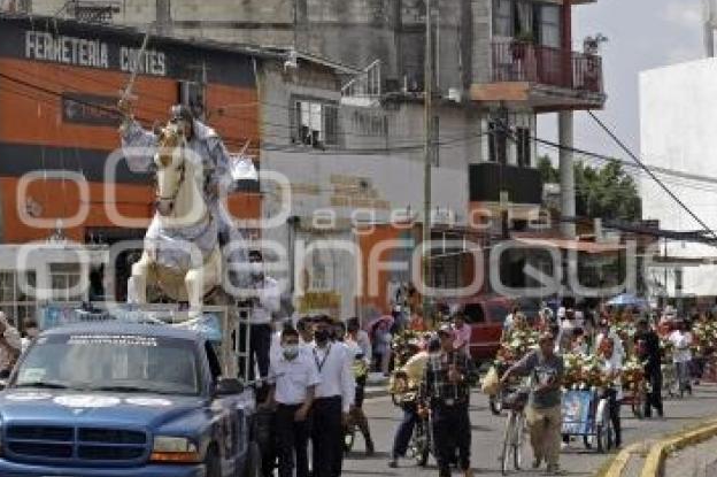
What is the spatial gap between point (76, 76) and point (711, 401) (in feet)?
51.6

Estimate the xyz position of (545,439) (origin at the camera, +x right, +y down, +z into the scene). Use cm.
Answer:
(232, 250, 2132)

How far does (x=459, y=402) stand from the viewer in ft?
63.1

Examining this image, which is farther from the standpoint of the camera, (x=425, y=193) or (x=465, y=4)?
(x=465, y=4)

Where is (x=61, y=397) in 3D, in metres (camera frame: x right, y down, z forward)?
(-2.35, 1.25, 13.51)

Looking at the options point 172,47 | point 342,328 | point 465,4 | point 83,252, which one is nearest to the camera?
point 342,328

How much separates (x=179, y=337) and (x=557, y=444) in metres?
8.06

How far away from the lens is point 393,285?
46017mm

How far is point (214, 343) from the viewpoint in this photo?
1549 cm

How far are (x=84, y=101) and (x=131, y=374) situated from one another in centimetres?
2487

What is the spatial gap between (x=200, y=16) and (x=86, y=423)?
38.7m

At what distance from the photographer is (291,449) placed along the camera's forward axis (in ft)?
57.7

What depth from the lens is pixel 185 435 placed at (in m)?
13.1

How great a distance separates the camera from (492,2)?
173ft

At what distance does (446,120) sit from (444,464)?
32825 millimetres

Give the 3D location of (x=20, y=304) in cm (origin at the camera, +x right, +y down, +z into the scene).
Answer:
(-713, 138, 3603)

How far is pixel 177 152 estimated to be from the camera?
17183 mm

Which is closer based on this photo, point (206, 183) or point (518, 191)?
point (206, 183)

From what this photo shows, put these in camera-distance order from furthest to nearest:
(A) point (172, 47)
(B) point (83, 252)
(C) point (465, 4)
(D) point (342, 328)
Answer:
(C) point (465, 4) > (A) point (172, 47) > (B) point (83, 252) > (D) point (342, 328)

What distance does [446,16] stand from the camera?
5235 centimetres

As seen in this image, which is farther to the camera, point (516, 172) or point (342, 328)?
point (516, 172)

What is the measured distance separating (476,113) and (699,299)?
59.2ft

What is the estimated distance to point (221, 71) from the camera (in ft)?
140
